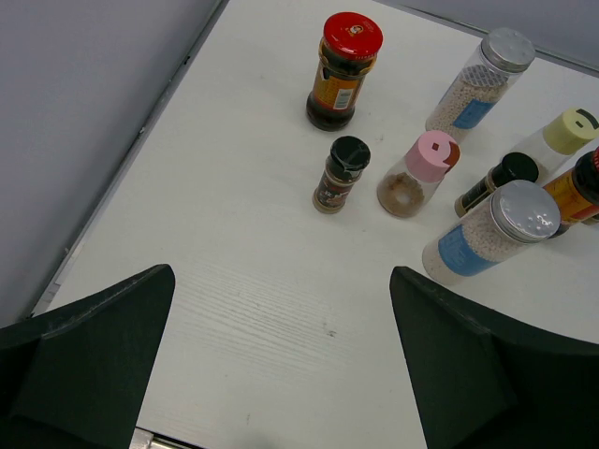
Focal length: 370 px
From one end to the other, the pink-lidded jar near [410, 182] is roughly eleven centimetres.
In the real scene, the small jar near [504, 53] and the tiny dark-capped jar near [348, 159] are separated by twenty-one centimetres, point to point.
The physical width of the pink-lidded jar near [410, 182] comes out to five centimetres.
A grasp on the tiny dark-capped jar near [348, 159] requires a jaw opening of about three centimetres.
